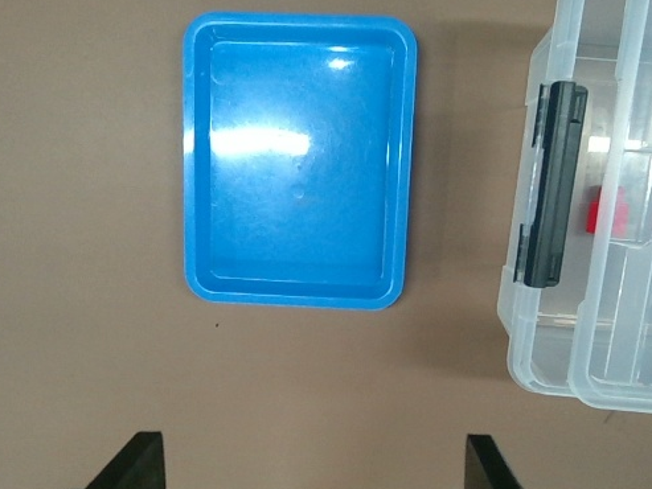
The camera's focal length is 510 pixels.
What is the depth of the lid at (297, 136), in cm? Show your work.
True span ≈ 32.5 cm
Edge pixels: (293, 304), (301, 16)
Apparent span = sqrt((301 - 293)^2 + (304 - 16)^2) = 288 px
Depth = focal length * true span / apparent span = 510 * 32.5 / 288 = 57.6 cm
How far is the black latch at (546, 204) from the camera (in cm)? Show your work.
True span ≈ 17.6 cm
Edge pixels: (534, 287), (565, 82)
Apparent span = sqrt((565 - 534)^2 + (287 - 82)^2) = 207 px
Depth = focal length * true span / apparent span = 510 * 17.6 / 207 = 43.4 cm
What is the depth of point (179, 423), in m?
0.681
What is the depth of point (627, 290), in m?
0.433
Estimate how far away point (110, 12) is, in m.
0.597
